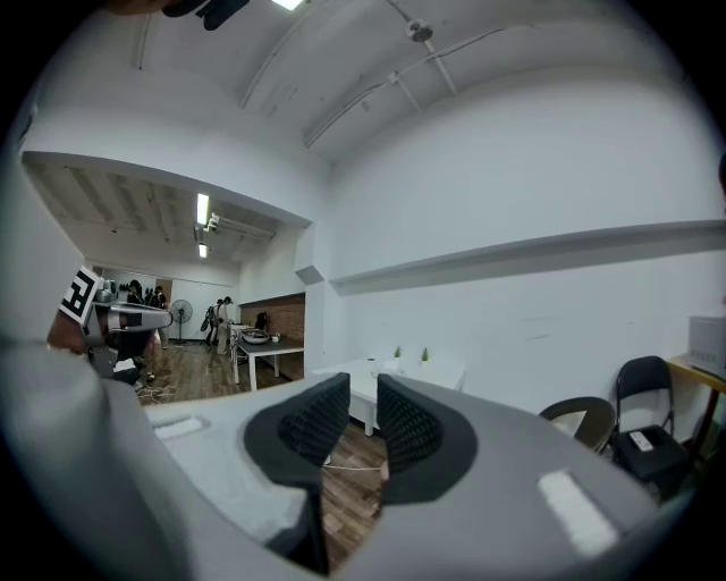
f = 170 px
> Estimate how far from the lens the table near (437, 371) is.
about 97.8 cm
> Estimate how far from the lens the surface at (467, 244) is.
about 91.2 cm
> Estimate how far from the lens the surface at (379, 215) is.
about 141.1 cm
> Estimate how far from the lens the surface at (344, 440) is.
about 124.8 cm
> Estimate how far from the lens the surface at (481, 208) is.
about 86.2 cm
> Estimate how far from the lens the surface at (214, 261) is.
about 520.1 cm
